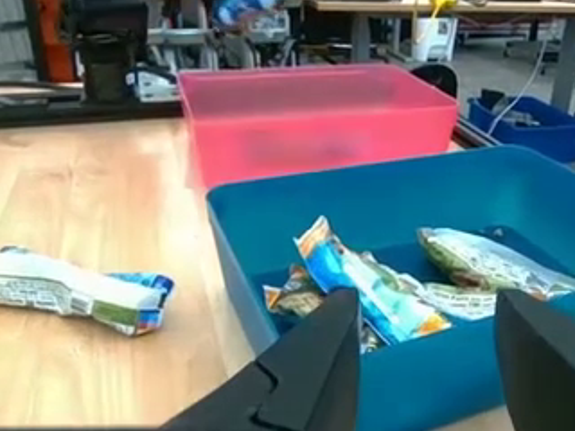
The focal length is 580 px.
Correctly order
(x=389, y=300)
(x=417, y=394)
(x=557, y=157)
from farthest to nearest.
1. (x=557, y=157)
2. (x=389, y=300)
3. (x=417, y=394)

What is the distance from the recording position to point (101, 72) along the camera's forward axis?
0.696 m

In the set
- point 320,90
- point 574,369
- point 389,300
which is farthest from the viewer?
point 320,90

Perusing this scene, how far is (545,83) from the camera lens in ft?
9.771

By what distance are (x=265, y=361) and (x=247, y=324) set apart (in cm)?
24.8

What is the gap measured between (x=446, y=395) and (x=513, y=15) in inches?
84.91

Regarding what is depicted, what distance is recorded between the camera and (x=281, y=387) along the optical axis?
0.067 m

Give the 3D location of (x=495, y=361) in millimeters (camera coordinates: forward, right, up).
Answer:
(256, 95, -67)

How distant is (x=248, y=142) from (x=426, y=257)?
0.186 metres

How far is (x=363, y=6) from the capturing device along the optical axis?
6.190 feet

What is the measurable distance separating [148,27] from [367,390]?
576 millimetres

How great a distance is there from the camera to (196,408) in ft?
0.212

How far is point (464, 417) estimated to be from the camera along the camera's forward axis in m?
0.273

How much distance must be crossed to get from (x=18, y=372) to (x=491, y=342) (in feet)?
0.790

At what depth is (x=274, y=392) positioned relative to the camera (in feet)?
0.216

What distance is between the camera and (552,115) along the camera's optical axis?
2.330 meters

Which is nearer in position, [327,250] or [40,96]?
[327,250]

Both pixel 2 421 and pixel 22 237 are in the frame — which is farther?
pixel 22 237

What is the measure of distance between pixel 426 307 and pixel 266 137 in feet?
0.823

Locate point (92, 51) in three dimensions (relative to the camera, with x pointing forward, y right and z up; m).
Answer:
(0.683, -0.214, 0.184)

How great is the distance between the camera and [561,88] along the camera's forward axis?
2.572m

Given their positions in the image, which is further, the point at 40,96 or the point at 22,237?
the point at 40,96

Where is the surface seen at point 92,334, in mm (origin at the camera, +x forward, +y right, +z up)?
(350, -109, -68)
